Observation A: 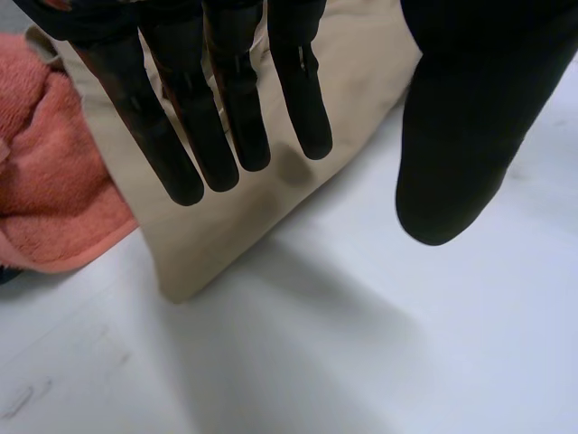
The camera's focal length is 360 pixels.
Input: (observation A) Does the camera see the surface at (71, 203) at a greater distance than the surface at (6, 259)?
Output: Yes.
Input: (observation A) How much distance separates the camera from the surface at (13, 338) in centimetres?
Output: 19.1
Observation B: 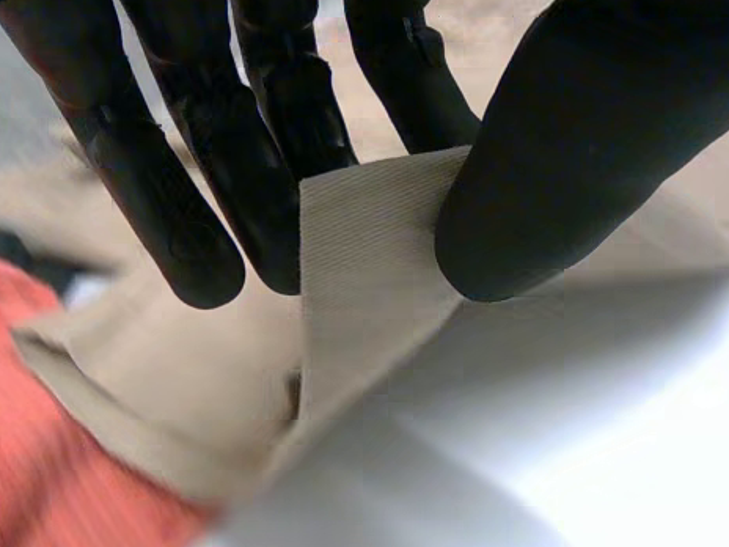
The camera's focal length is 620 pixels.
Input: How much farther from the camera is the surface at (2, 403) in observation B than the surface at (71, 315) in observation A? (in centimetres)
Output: 4.1
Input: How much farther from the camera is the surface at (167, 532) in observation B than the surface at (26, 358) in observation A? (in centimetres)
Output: 3.1
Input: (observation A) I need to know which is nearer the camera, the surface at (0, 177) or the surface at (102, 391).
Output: surface at (102, 391)
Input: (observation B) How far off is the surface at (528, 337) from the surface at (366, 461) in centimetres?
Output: 7.9
